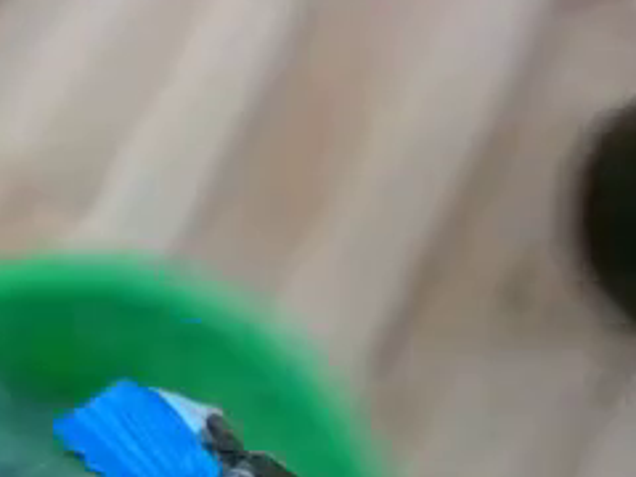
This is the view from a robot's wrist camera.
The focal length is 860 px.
In terms of distance to the camera, between the point at column 202, row 115 and the point at column 579, row 86 the larger belongs to the point at column 579, row 86.
The distance from the camera to the point at column 186, row 364 is 21.7 centimeters.
Between the point at column 102, row 345 and the point at column 480, row 316, the object deeper in the scene is the point at column 480, row 316.
Going straight from the point at column 186, row 364 to the point at column 579, row 86 covers 28.4 centimeters.
The vector from the point at column 526, row 367 to the point at column 202, row 115 has a length of 18.5 centimeters.
In this image, the depth of the point at column 144, row 70 is roughly 33.6 centimeters.
Seen from the camera, the point at column 526, row 367 lies at a depth of 41.0 centimeters.
The point at column 480, row 316 lies at a distance from the point at column 144, row 70 of about 18.2 centimeters.
